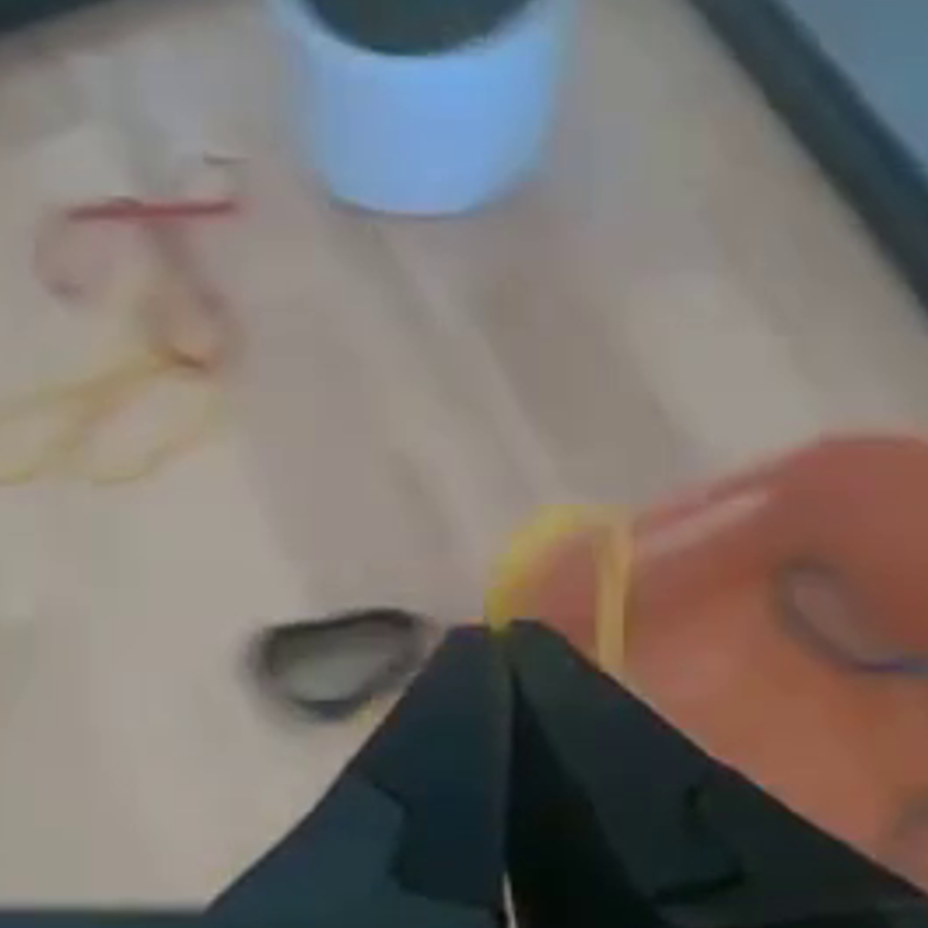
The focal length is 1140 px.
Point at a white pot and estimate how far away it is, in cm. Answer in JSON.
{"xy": [421, 127], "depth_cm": 37.6}
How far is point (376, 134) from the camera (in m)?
0.381
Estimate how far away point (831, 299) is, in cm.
40.4
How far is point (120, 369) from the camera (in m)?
0.397
